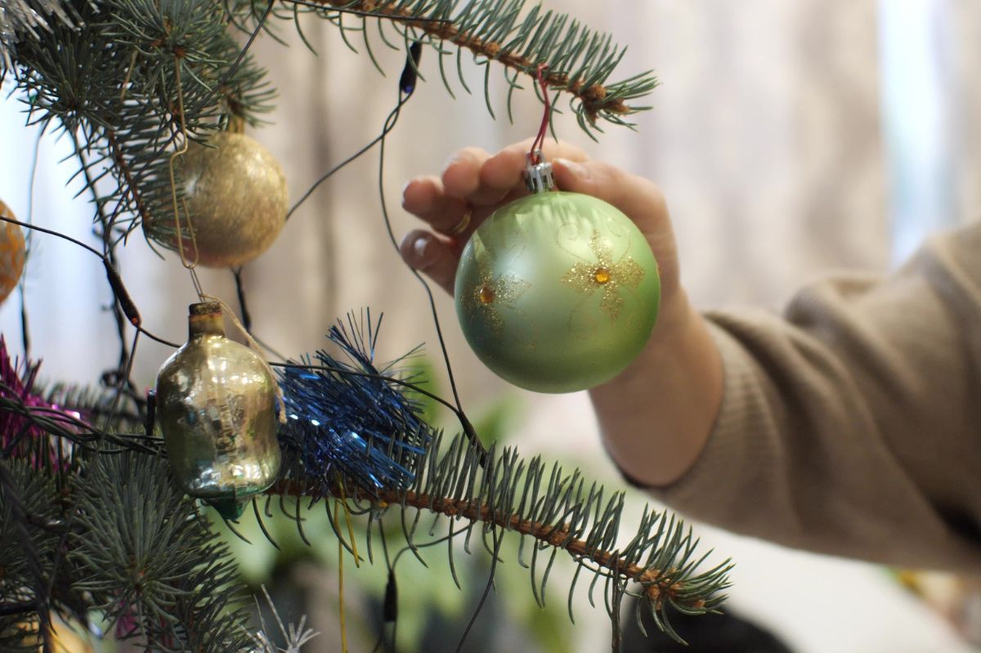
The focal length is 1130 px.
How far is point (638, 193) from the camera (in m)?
0.51
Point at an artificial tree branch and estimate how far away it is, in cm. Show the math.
Pixel: (523, 526)
Opposite edges: (281, 480), (705, 603)
Apparent size = sqrt((705 - 281)^2 + (603 - 480)^2) = 441 px
Actual size ≈ 14.9 cm
Distance = focal length * actual size / apparent size = 1130 * 14.9 / 441 = 38.2 cm
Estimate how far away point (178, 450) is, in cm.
35.2
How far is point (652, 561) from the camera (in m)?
0.37
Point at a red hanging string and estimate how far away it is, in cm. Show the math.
Pixel: (544, 118)
Opposite edges: (538, 163), (544, 64)
Apparent size = sqrt((544 - 538)^2 + (163 - 64)^2) = 99 px
Actual size ≈ 3.8 cm
Distance = focal length * actual size / apparent size = 1130 * 3.8 / 99 = 43.4 cm
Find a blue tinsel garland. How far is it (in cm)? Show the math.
Pixel: (351, 413)
Opposite edges: (318, 351), (391, 486)
Apparent size = sqrt((391 - 318)^2 + (486 - 351)^2) = 153 px
Actual size ≈ 5.5 cm
Distance = focal length * actual size / apparent size = 1130 * 5.5 / 153 = 40.6 cm
